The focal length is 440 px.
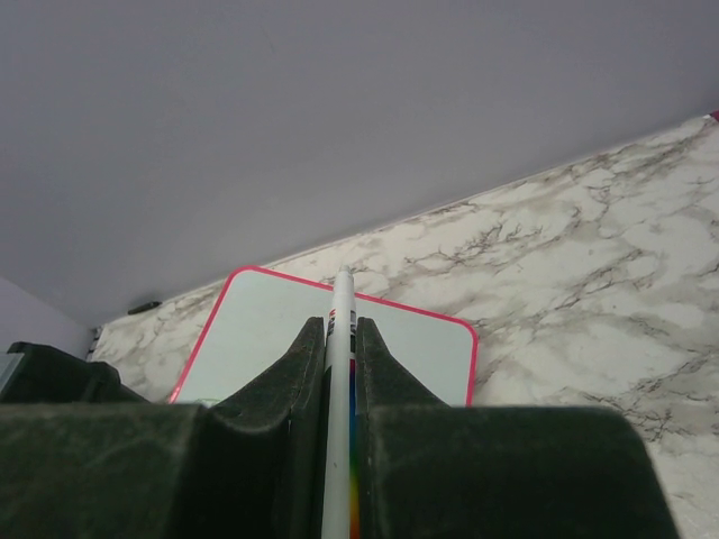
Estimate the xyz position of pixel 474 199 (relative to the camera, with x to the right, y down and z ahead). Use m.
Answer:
(0.176, -0.114, 0.692)

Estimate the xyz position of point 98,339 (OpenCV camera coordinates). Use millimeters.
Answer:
(-530, 136, 877)

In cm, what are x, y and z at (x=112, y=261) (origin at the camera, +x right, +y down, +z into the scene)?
(-44.6, -1.9, 78.2)

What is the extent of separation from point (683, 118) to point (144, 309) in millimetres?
964

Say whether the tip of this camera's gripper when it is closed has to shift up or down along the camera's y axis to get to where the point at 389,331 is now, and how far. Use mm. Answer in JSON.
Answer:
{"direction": "down", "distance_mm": 48}

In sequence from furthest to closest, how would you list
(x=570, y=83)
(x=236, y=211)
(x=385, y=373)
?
1. (x=236, y=211)
2. (x=570, y=83)
3. (x=385, y=373)

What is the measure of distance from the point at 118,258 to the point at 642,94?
860mm

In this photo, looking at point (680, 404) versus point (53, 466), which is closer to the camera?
point (53, 466)

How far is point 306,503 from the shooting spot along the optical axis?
87 mm

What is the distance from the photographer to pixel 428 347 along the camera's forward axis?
0.50 meters

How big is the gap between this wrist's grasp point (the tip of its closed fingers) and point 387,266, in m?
0.53

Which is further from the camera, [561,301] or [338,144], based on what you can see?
[338,144]

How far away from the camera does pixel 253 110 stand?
1.902 ft

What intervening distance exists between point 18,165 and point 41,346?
0.27 m

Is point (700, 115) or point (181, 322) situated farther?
point (181, 322)

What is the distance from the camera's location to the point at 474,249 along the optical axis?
62.9cm

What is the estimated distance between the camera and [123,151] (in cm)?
61.4

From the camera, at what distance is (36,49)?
20.03 inches

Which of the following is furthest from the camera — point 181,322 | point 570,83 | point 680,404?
point 181,322

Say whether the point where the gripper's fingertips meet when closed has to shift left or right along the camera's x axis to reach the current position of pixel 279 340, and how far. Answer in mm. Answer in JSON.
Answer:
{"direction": "left", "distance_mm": 85}

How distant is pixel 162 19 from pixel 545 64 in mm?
460

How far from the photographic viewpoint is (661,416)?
41.5cm

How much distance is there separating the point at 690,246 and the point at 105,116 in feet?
2.44

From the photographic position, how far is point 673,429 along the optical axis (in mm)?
405

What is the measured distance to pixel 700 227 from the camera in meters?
0.51

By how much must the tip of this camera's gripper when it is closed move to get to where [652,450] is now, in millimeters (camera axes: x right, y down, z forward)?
(273, 145, 253)

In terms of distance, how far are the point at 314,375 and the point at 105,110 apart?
2.017ft
